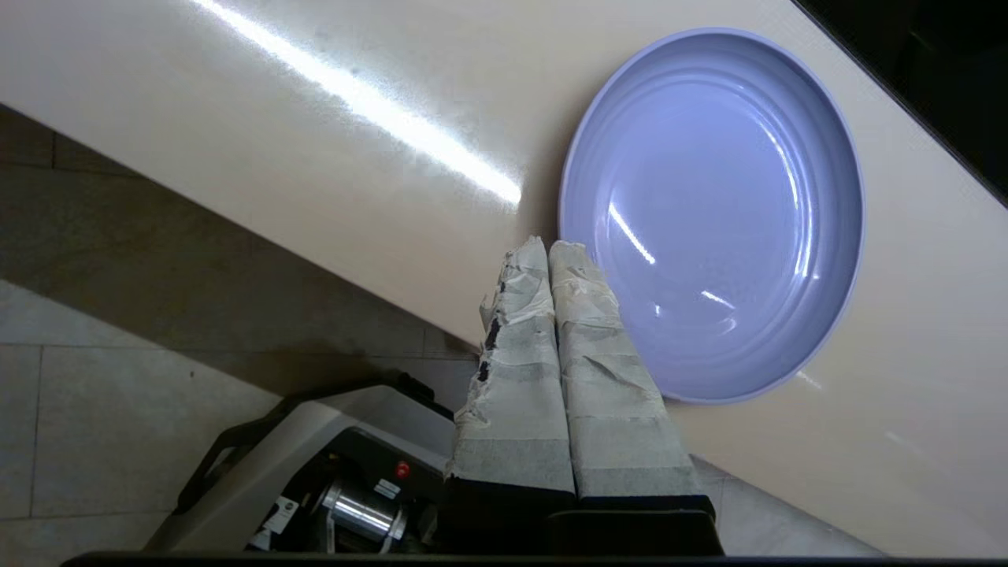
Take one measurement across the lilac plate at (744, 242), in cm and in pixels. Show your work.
Physical size ~ 18.9 cm
Endpoints: (627, 61), (815, 351)
Size in the image = sqrt((815 - 627)**2 + (351 - 61)**2) = 346 px
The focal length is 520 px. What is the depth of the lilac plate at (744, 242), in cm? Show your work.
Depth = focal length * physical size / size in the image = 520 * 18.9 / 346 = 28.4 cm
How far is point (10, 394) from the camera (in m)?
0.94
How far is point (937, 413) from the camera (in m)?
0.38
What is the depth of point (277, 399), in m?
1.07
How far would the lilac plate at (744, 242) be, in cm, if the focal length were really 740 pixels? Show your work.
Depth = focal length * physical size / size in the image = 740 * 18.9 / 346 = 40.4 cm
